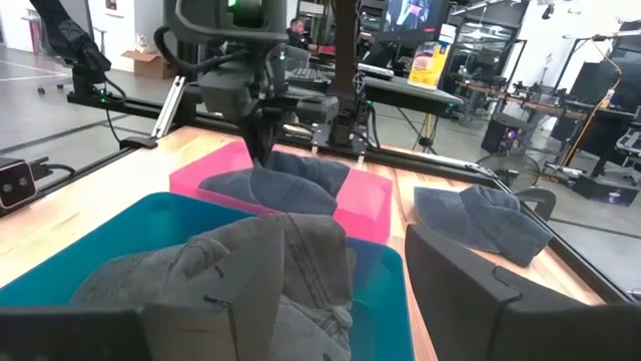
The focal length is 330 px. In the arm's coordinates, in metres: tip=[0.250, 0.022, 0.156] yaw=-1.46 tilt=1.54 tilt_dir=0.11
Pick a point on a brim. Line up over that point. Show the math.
Brim: pixel (439, 206)
Where the gripper would land: below the image
Error right in the image ≈ 0.205 m
Error up in the image ≈ 0.361 m
Image right, in the arm's axes = (cos(yaw), sin(yaw)) = (cos(-1.46), sin(-1.46)) = (0.111, -0.994)
Image up, in the arm's axes = (-sin(yaw), cos(yaw)) = (0.994, 0.111)
Move = error right × image right + error up × image up = 0.205 × (0.111, -0.994) + 0.361 × (0.994, 0.111) = (0.382, -0.164) m
New position = tip + move = (0.250, 0.022) + (0.382, -0.164) = (0.632, -0.142) m
Distance to move = √(0.382² + (-0.164)²) = 0.416 m
Lined up before moving (within 0.02 m)? 0.416 ≥ 0.02, so no
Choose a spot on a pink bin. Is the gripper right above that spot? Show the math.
Pink bin: pixel (375, 201)
Where the gripper would land: below the image
Error right in the image ≈ 0.098 m
Error up in the image ≈ 0.336 m
Image right, in the arm's axes = (cos(yaw), sin(yaw)) = (cos(-1.46), sin(-1.46)) = (0.111, -0.994)
Image up, in the arm's axes = (-sin(yaw), cos(yaw)) = (0.994, 0.111)
Move = error right × image right + error up × image up = 0.098 × (0.111, -0.994) + 0.336 × (0.994, 0.111) = (0.345, -0.060) m
New position = tip + move = (0.250, 0.022) + (0.345, -0.060) = (0.595, -0.038) m
Distance to move = √(0.345² + (-0.060)²) = 0.350 m
Lined up (within 0.02 m)? 0.350 ≥ 0.02, so no
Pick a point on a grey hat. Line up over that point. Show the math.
Grey hat: pixel (475, 216)
Where the gripper would land: below the image
Error right in the image ≈ 0.253 m
Error up in the image ≈ 0.337 m
Image right, in the arm's axes = (cos(yaw), sin(yaw)) = (cos(-1.46), sin(-1.46)) = (0.111, -0.994)
Image up, in the arm's axes = (-sin(yaw), cos(yaw)) = (0.994, 0.111)
Move = error right × image right + error up × image up = 0.253 × (0.111, -0.994) + 0.337 × (0.994, 0.111) = (0.363, -0.214) m
New position = tip + move = (0.250, 0.022) + (0.363, -0.214) = (0.613, -0.192) m
Distance to move = √(0.363² + (-0.214)²) = 0.421 m
Lined up before moving (within 0.02 m)? 0.421 ≥ 0.02, so no
